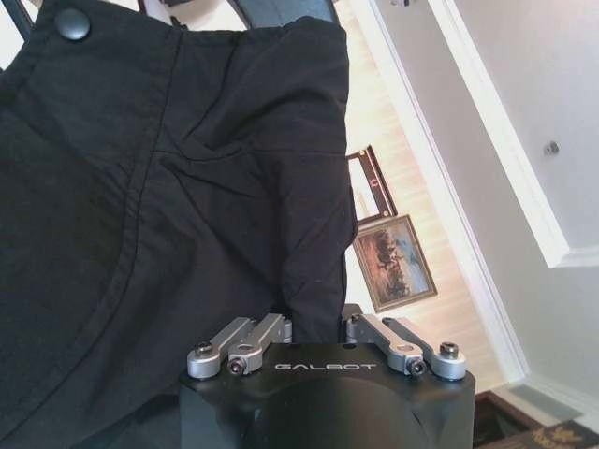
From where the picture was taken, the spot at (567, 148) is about 217 centimetres away.
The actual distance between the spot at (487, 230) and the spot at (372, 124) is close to 153 centimetres.
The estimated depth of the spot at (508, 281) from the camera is 316 centimetres.
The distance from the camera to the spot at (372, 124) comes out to 381 centimetres.
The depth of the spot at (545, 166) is 241 centimetres.
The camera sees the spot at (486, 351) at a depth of 340 centimetres.
